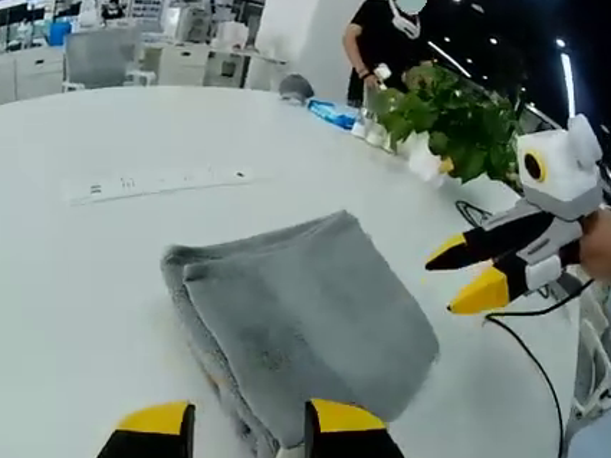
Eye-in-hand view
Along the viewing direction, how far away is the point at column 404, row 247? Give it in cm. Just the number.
42.2
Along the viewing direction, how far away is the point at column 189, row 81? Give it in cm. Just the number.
227.8
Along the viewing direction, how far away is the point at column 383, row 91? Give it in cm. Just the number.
75.7
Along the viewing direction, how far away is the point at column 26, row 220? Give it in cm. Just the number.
22.7
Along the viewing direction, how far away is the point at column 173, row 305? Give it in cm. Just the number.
22.1
